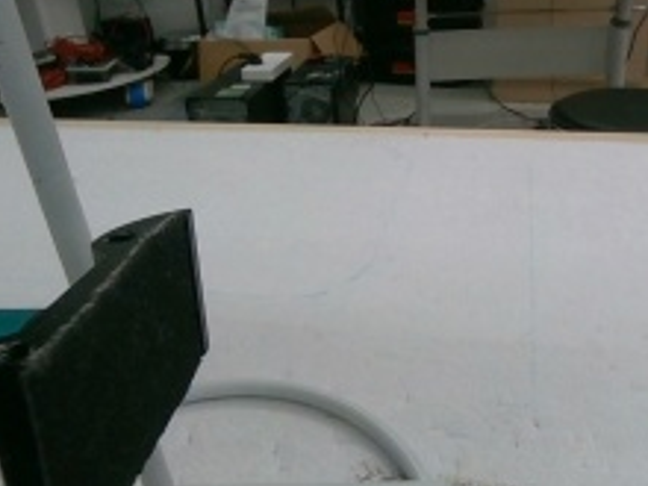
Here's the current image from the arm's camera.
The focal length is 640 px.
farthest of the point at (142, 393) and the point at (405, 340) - the point at (405, 340)
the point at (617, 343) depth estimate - 22.2 cm
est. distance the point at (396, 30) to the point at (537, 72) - 108.2 cm
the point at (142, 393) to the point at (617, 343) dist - 19.0 cm
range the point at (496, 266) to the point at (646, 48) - 234.5 cm
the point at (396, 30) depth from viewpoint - 283.1 cm
